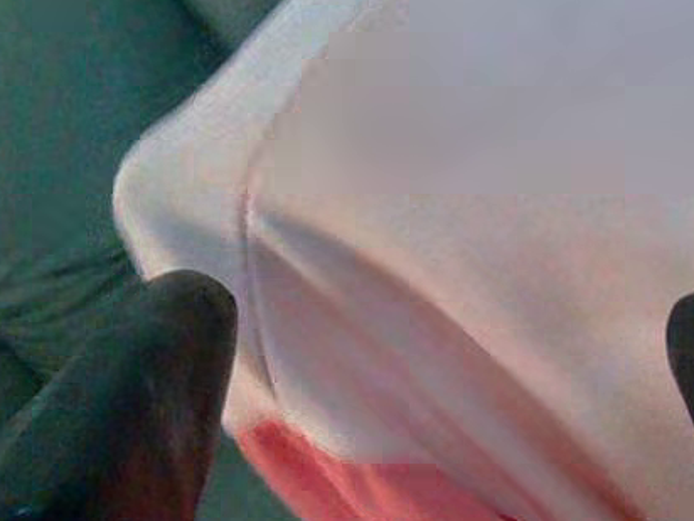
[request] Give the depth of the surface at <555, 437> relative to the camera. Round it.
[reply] Approximately 12 cm
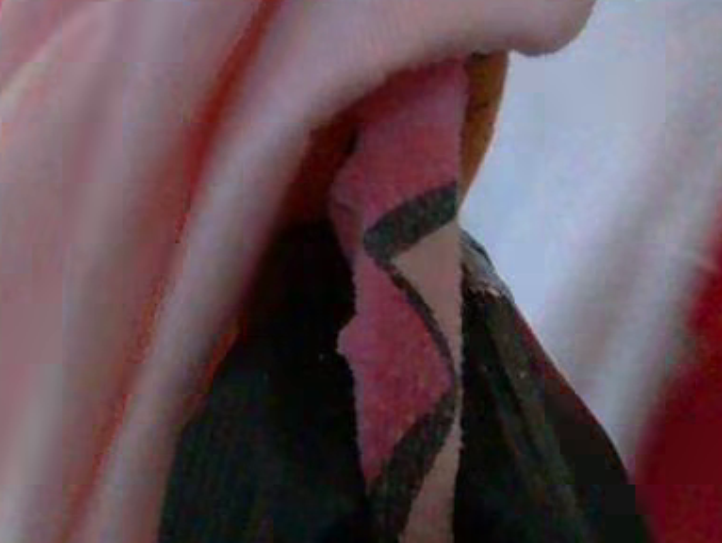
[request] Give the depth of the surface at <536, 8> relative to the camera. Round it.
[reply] Approximately 7 cm
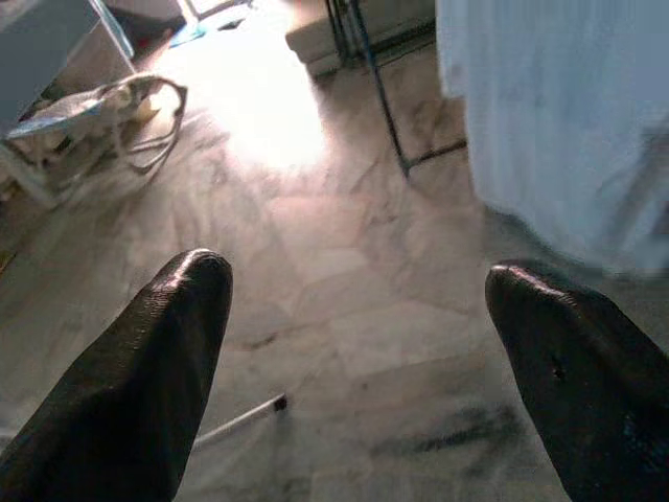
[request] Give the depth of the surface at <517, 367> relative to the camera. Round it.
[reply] Approximately 9 cm
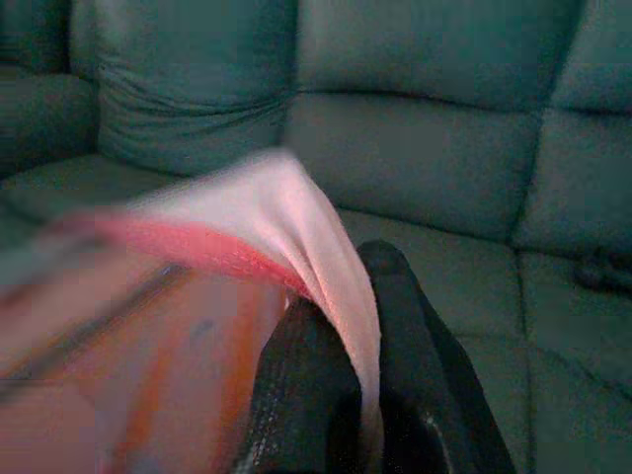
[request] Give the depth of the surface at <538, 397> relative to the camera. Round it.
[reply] Approximately 45 cm
